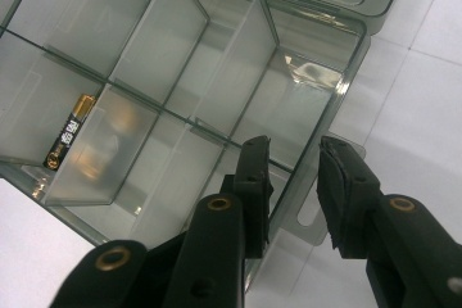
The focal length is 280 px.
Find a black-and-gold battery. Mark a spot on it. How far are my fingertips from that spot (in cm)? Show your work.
Where the fingertips would meet: pixel (293, 170), depth ≈ 11.2 cm
Black-and-gold battery: pixel (85, 102), depth ≈ 16.5 cm
Forward = object depth - fingertip depth = 16.5 - 11.2 = 5.3 cm
Right of the fingertips ≈ -12.0 cm
Down from the fingertips ≈ -3.7 cm
Straight-line distance = √(forward² + right² + down²) = √(5.3² + (-12.0)² + (-3.7)²) = 13.6 cm
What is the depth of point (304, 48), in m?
0.154
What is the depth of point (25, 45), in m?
0.202
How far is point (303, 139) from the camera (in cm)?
14.7
